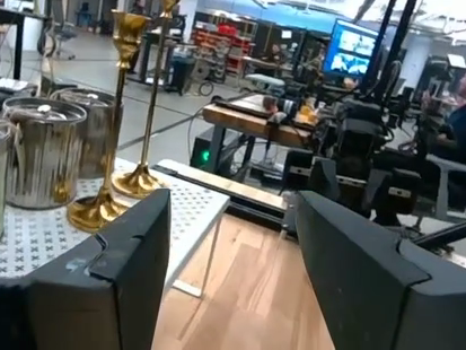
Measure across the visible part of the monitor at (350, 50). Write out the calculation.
Physical span ≈ 38.2 cm
Edges: (343, 76), (357, 25)
Apparent span = sqrt((357 - 343)^2 + (76 - 25)^2) = 53 px
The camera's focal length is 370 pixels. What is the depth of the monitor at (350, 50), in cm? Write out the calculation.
Depth = focal length * physical span / apparent span = 370 * 38.2 / 53 = 266.7 cm
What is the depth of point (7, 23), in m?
3.575
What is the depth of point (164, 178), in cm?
48.2
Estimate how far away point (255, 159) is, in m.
3.006
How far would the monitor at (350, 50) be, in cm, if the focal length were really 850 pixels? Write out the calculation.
Depth = focal length * physical span / apparent span = 850 * 38.2 / 53 = 612.6 cm
